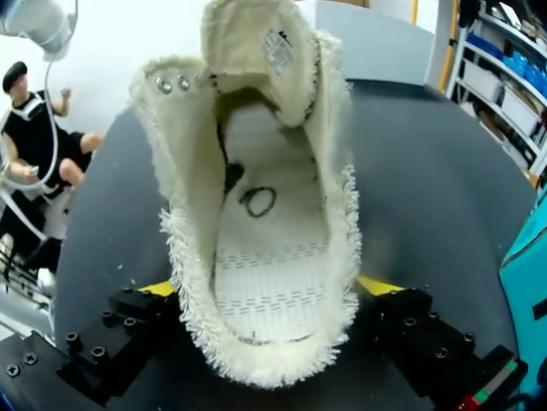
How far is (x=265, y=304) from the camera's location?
9.4 cm

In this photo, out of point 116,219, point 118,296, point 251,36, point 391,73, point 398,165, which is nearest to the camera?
point 118,296

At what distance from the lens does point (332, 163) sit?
76mm

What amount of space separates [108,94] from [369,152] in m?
1.721

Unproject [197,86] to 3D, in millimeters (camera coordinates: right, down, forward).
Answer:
(-48, -75, 112)

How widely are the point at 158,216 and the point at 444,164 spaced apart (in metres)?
0.272

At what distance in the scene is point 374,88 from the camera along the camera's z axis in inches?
11.13

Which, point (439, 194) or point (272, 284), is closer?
point (272, 284)

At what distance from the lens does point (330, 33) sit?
236mm

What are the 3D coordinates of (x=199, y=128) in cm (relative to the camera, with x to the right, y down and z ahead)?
(-4.4, -4.5, 11.3)

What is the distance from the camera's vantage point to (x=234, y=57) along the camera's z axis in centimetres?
11.3

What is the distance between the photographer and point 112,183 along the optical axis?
6.66 inches

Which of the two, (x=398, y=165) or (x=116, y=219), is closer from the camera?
(x=116, y=219)

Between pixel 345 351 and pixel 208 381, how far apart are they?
73 millimetres

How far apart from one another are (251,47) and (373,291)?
155 millimetres

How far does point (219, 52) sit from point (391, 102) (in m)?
0.262

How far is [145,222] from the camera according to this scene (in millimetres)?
138

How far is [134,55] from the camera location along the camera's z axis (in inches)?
35.52

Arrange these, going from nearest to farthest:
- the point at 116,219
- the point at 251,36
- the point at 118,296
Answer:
1. the point at 118,296
2. the point at 251,36
3. the point at 116,219

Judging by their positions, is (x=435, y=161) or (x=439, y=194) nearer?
(x=439, y=194)

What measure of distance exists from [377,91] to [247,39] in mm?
267

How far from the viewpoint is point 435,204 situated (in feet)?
0.446

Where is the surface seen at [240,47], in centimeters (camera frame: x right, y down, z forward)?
(-2.1, -10.1, 10.6)
